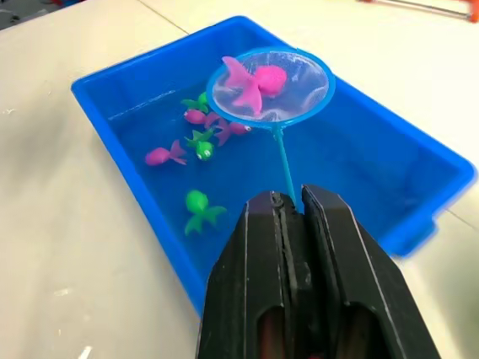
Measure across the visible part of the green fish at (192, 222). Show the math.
Physical span ≈ 3.0 cm
Edges: (184, 234), (208, 201)
Apparent span = √((208 - 184)² + (234 - 201)²) = 41 px
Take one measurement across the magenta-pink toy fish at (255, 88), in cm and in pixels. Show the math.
Physical span ≈ 3.2 cm
Edges: (225, 83), (278, 93)
Apparent span = √((278 - 225)² + (93 - 83)²) = 54 px
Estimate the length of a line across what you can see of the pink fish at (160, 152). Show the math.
Physical span ≈ 3.3 cm
Edges: (147, 153), (184, 152)
Apparent span = √((184 - 147)² + (153 - 152)²) = 37 px
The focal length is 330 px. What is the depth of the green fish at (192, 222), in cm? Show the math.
Distance = focal length · physical span / apparent span = 330 · 3.0 / 41 = 24.1 cm
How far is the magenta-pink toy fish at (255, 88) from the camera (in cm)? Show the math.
Distance = focal length · physical span / apparent span = 330 · 3.2 / 54 = 19.6 cm
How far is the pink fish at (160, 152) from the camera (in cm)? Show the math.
Distance = focal length · physical span / apparent span = 330 · 3.3 / 37 = 29.4 cm
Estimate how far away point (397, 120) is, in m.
0.239
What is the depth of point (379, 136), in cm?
25.4
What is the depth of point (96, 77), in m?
0.296
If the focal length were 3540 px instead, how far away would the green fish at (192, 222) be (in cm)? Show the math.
Distance = focal length · physical span / apparent span = 3540 · 3.0 / 41 = 259.0 cm
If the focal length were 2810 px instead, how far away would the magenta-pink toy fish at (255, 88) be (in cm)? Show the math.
Distance = focal length · physical span / apparent span = 2810 · 3.2 / 54 = 166.5 cm
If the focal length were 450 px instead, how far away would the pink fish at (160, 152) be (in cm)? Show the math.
Distance = focal length · physical span / apparent span = 450 · 3.3 / 37 = 40.1 cm
